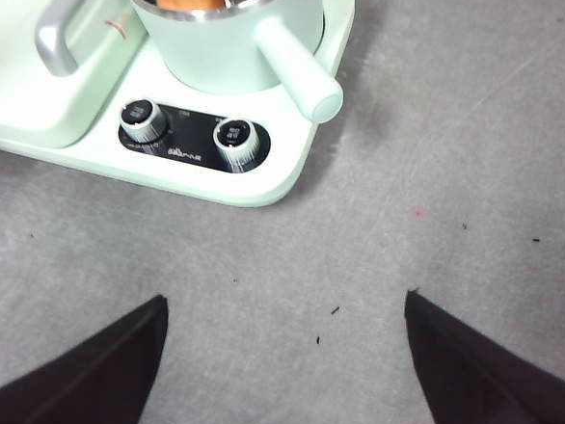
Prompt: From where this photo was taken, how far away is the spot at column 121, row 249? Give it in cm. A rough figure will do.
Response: Approximately 38 cm.

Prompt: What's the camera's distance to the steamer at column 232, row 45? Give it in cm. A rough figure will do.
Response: Approximately 32 cm.

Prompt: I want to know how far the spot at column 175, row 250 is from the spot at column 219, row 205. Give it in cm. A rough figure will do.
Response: Approximately 5 cm.

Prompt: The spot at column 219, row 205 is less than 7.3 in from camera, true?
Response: No.

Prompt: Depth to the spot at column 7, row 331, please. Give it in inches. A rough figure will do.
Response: Approximately 14 in.

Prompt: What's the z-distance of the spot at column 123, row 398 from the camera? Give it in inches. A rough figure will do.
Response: Approximately 4 in.

